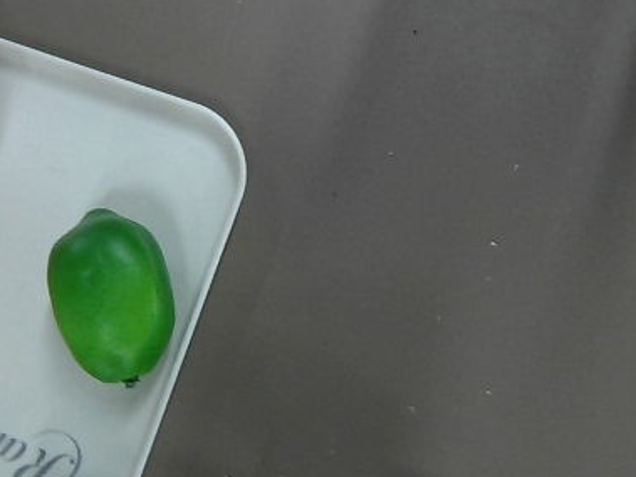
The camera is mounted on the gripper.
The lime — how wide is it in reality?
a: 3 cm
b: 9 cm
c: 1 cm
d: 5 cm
d
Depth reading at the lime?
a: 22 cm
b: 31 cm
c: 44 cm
b
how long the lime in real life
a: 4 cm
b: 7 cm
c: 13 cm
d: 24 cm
b
